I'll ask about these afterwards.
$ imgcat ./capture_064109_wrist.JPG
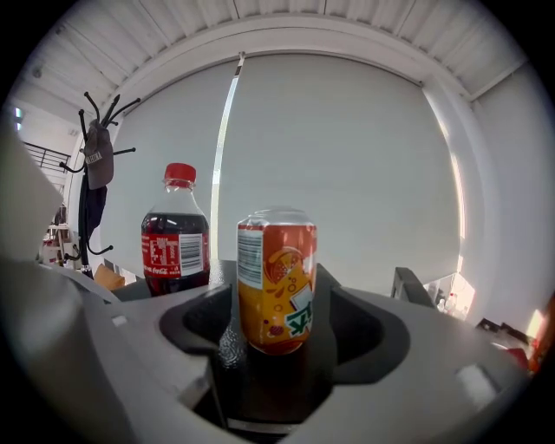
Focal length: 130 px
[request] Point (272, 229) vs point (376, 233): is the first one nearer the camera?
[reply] yes
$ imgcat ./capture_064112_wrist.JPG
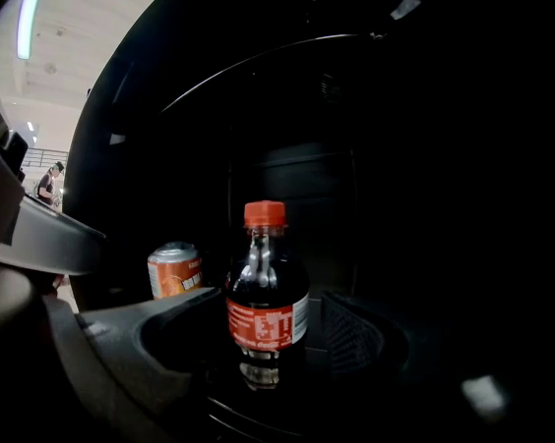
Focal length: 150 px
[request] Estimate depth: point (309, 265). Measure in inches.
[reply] 11.7 inches
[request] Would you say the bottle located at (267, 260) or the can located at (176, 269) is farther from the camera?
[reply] the can
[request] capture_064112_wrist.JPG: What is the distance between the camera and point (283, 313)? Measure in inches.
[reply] 3.3 inches
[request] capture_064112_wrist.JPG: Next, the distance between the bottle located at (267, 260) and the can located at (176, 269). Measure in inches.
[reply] 4.4 inches
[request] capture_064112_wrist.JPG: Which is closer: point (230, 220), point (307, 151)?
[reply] point (307, 151)
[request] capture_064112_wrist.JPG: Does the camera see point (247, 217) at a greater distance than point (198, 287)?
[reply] no
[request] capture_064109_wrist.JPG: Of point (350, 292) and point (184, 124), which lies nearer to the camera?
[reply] point (350, 292)
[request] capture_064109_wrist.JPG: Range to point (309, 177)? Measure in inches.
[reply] 22.9 inches
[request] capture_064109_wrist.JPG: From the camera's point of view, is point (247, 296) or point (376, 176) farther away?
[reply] point (376, 176)
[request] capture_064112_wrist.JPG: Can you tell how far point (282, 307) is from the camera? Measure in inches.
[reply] 3.2 inches
